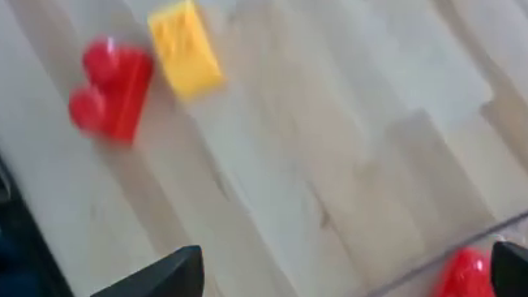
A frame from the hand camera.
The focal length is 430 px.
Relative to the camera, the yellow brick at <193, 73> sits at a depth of 28.4 cm.
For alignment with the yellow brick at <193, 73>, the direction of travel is left.
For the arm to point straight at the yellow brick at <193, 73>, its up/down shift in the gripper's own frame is 3.3 cm up.
